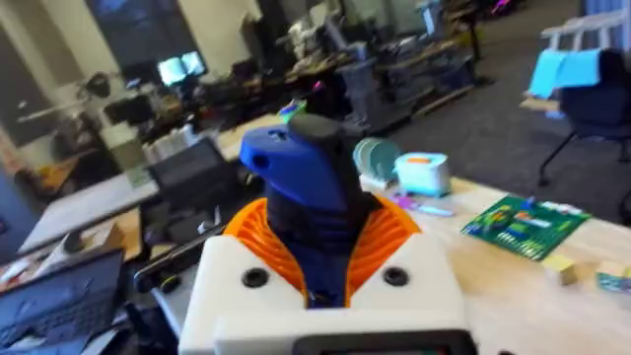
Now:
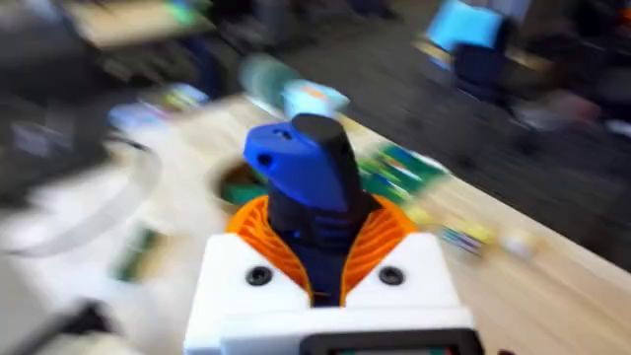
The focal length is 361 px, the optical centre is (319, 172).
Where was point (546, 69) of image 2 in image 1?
out of view
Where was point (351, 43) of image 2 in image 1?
[452, 117]
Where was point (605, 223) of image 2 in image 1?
out of view
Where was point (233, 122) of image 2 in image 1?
hidden
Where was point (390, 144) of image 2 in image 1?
[510, 197]
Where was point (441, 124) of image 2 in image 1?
[575, 177]
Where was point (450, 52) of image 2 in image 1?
[562, 100]
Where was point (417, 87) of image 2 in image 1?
[535, 143]
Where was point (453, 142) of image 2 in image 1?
[596, 193]
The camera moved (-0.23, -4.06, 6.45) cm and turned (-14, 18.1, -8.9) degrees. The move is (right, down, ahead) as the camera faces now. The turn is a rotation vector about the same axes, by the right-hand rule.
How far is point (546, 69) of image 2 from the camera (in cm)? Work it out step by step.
Match in image 1: out of view, so can't triangulate
Estimated depth: about 215.9 cm
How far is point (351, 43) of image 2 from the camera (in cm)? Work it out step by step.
Match in image 1: (452, 117)
Lens distortion: small
Without the rotation = (452, 117) rotated by (14, -18.1, 8.9) degrees = (350, 41)
Parallax in y = 41 - 43 = -2 px, too small to triangulate
Estimated depth: about 346.5 cm
